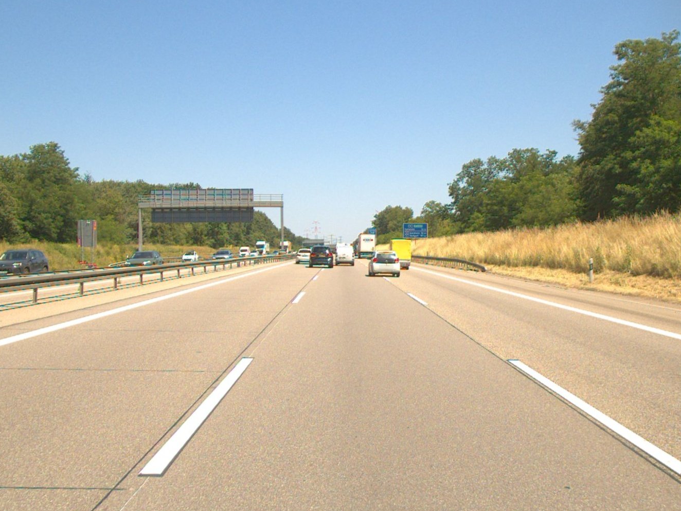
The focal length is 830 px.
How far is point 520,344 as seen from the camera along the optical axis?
13.4 meters

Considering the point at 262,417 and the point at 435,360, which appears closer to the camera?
the point at 262,417

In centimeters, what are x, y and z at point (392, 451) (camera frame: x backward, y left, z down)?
(-627, -39, 140)

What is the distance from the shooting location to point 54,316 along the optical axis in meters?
17.7

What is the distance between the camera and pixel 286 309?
20.3 metres

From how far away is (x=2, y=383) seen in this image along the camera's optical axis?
9.29 m

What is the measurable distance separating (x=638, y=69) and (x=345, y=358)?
57.7 m

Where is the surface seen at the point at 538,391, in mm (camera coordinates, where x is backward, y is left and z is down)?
(-8884, -2121, 1392)

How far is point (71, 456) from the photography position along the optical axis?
236 inches

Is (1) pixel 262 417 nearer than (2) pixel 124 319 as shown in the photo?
Yes

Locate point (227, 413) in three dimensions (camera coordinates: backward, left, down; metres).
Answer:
(-7.69, 1.04, 1.39)

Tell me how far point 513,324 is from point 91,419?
1102 cm

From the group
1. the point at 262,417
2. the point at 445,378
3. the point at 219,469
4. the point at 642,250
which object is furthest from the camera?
the point at 642,250

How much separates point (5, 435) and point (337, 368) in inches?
181

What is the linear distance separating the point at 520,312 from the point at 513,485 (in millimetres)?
14902

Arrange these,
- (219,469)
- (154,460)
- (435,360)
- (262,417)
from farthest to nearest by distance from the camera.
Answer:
(435,360), (262,417), (154,460), (219,469)

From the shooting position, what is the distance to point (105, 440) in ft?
21.4

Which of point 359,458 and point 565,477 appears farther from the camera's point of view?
point 359,458

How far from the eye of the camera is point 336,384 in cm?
934

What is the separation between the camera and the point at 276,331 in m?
15.2

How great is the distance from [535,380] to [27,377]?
5877mm

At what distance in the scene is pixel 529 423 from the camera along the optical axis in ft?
23.9

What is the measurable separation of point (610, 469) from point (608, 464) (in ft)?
0.43
